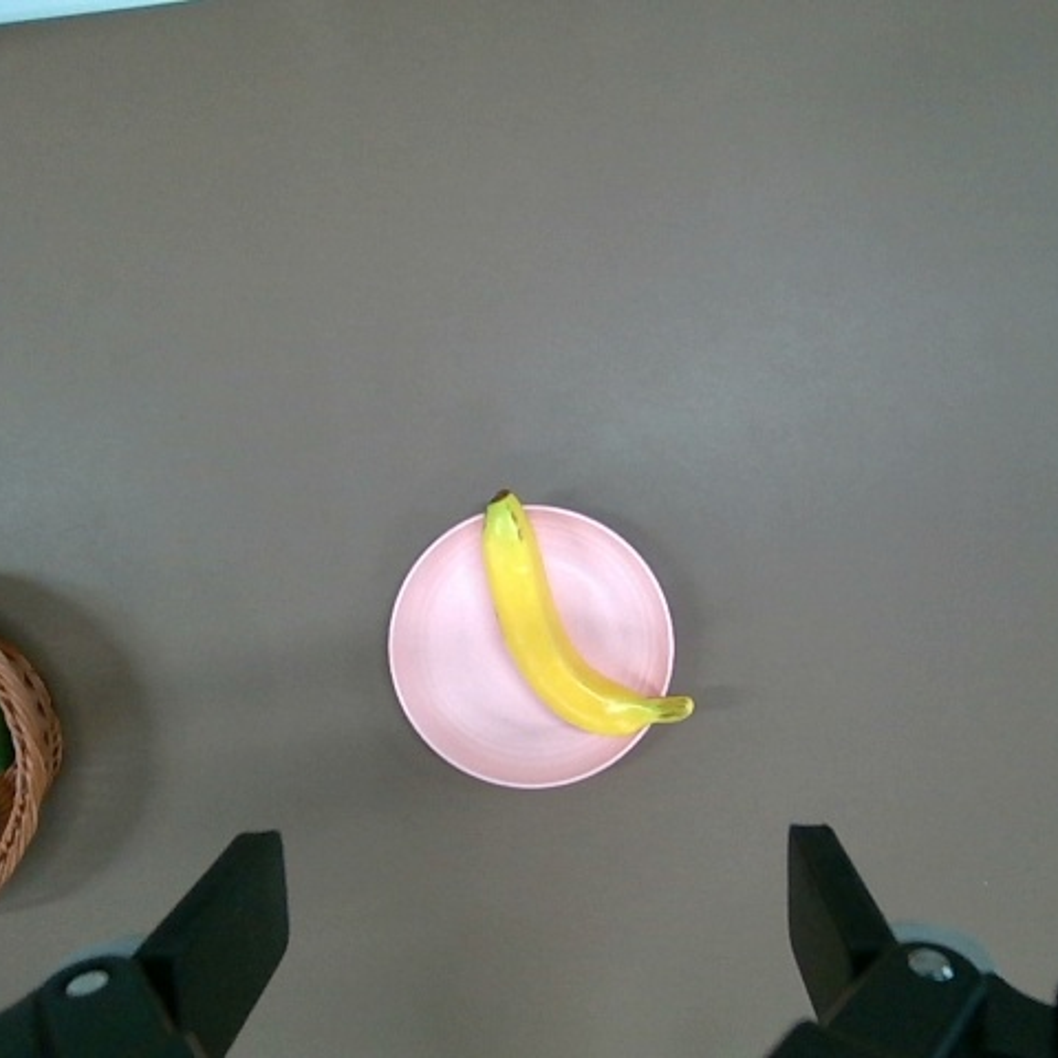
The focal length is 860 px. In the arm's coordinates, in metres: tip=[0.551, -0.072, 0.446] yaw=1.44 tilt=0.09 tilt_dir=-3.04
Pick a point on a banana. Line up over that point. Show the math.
Banana: pixel (545, 635)
Going straight down, the gripper lands at: (586, 598)
Offset right in the image ≈ -0.028 m
Offset up in the image ≈ -0.021 m
Image right, in the arm's axes = (cos(yaw), sin(yaw)) = (cos(1.44), sin(1.44)) = (0.130, 0.991)
Image up, in the arm's axes = (-sin(yaw), cos(yaw)) = (-0.991, 0.130)
Move = offset right * image right + offset up * image up = -0.028 * (0.130, 0.991) + (-0.021) * (-0.991, 0.130) = (0.017, -0.030) m
New position = tip + move = (0.551, -0.072) + (0.017, -0.030) = (0.568, -0.102) m
Length of the move = sqrt(0.017^2 + (-0.030)^2) = 0.034 m
Lined up to begin with (within 0.02 m)? 0.034 >= 0.02, so no
